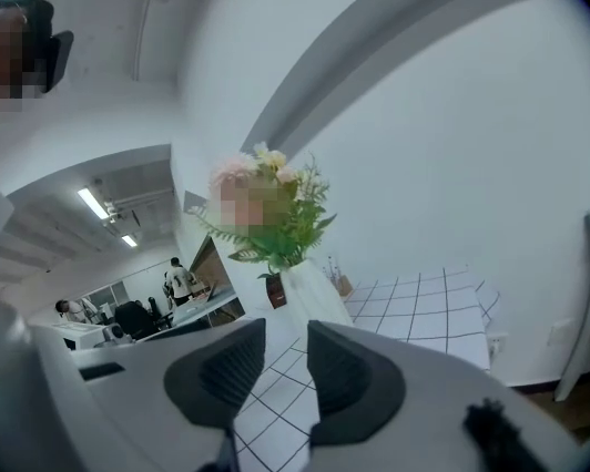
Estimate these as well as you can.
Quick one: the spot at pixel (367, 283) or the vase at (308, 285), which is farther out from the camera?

The spot at pixel (367, 283)

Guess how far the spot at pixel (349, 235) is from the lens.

Roughly 0.655 metres

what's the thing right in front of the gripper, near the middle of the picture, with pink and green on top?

a white vase of flowers

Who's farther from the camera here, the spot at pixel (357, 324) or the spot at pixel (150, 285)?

The spot at pixel (150, 285)

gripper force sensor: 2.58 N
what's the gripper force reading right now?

2.58 N

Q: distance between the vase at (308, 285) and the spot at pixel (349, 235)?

Roughly 0.513 metres

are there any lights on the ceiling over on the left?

yes, there are

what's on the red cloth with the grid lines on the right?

the cloth is white, not red, and it looks mostly bare

